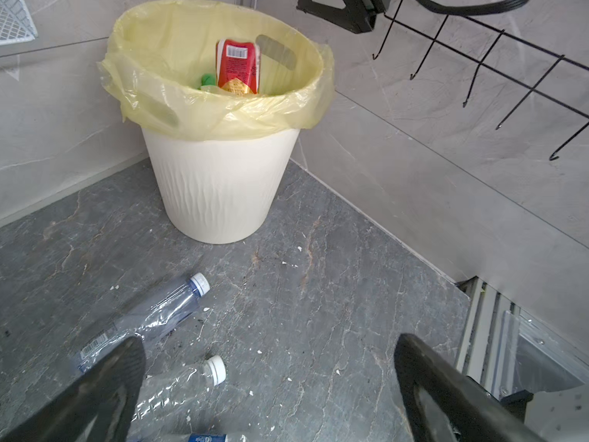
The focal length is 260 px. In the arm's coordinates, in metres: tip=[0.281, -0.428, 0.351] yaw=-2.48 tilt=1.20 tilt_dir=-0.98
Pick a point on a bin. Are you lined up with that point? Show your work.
Bin: pixel (221, 138)
Going straight down, the gripper lands at: (226, 425)
Gap right in the image ≈ -0.040 m
Gap up in the image ≈ 0.219 m
Image right, in the arm's axes = (cos(yaw), sin(yaw)) = (cos(-2.48), sin(-2.48)) = (-0.789, -0.614)
Image up, in the arm's axes = (-sin(yaw), cos(yaw)) = (0.614, -0.789)
Move = gap right × image right + gap up × image up = -0.040 × (-0.789, -0.614) + 0.219 × (0.614, -0.789) = (0.166, -0.148) m
New position = tip + move = (0.281, -0.428) + (0.166, -0.148) = (0.447, -0.576) m
Length of the move = √(0.166² + (-0.148)²) = 0.222 m
Lined up (within 0.02 m)? 0.222 ≥ 0.02, so no
